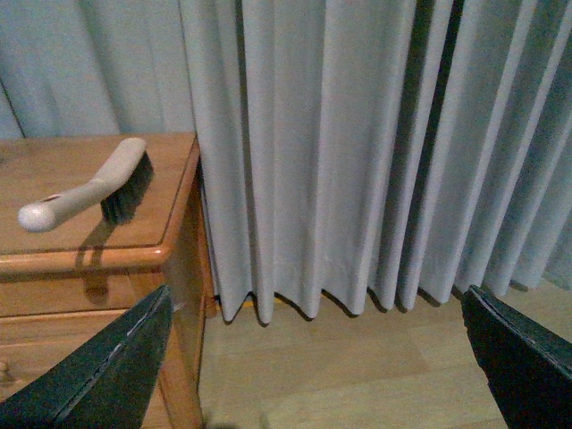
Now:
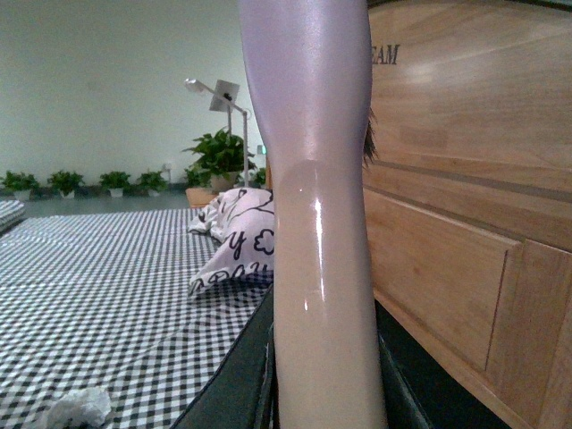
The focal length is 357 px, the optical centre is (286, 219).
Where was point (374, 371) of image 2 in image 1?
on the gripper
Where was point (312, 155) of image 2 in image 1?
moved
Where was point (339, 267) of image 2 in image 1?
moved
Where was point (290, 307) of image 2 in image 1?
moved
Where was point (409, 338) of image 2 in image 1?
on the gripper
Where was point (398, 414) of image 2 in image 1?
on the gripper
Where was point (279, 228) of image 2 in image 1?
moved
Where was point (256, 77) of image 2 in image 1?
moved
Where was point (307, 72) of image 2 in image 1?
moved
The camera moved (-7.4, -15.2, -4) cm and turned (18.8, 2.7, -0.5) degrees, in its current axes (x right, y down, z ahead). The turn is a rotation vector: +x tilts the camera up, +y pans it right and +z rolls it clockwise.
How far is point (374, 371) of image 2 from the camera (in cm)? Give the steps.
Match in image 1: it moves with the camera, so can't triangulate
Estimated depth ≈ 7.5 cm
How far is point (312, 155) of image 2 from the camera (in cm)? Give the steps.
Match in image 1: it moved, so can't triangulate
Estimated depth ≈ 9.0 cm
